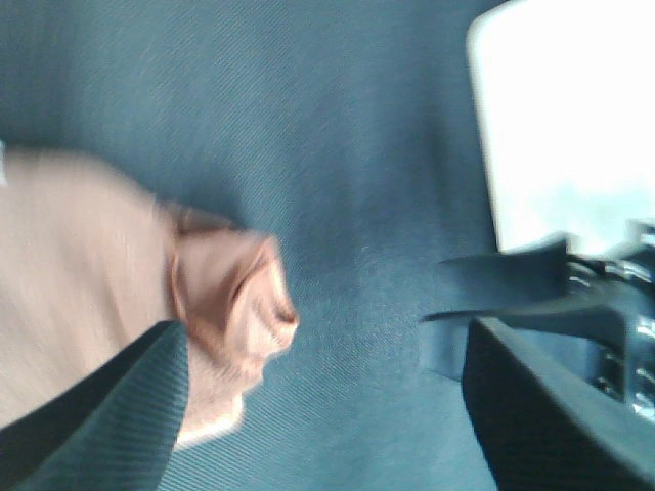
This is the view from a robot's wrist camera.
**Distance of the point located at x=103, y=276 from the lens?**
0.242 meters

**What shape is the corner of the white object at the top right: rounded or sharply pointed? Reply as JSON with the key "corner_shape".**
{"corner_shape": "rounded"}

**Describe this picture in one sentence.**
A gripper's dark fingers reach over a dark blue-grey fabric surface, with a crumpled pinkish-beige cloth on the left, a white object at the top right and a shiny black item below it.

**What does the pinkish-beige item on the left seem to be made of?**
It seems to be made of soft fabric.

